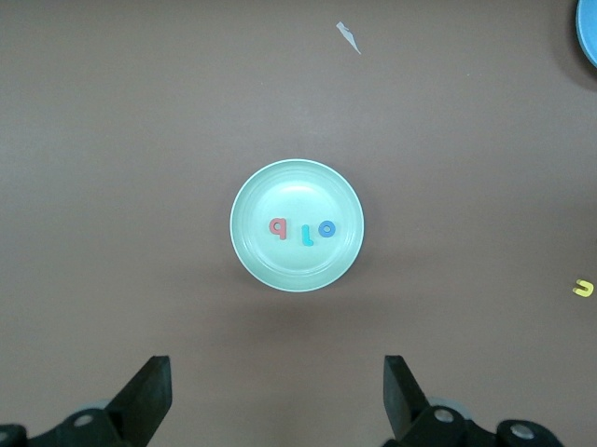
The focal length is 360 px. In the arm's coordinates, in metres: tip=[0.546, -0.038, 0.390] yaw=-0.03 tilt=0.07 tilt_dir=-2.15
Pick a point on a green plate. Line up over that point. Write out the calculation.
Green plate: at (297, 223)
Where the gripper would land: (303, 231)
Offset right in the picture ≈ -0.010 m
Offset up in the picture ≈ 0.013 m
Picture right, in the arm's axes = (cos(yaw), sin(yaw)) = (cos(-0.03), sin(-0.03)) = (1.000, -0.030)
Picture up, in the arm's axes = (-sin(yaw), cos(yaw)) = (0.030, 1.000)
Move = offset right × picture right + offset up × picture up = -0.010 × (1.000, -0.030) + 0.013 × (0.030, 1.000) = (-0.010, 0.013) m
Target = tip + move = (0.546, -0.038) + (-0.010, 0.013) = (0.536, -0.025) m
Length of the move = √((-0.010)² + 0.013²) = 0.016 m
Already lined up (within 0.02 m)? 0.016 < 0.02, so yes
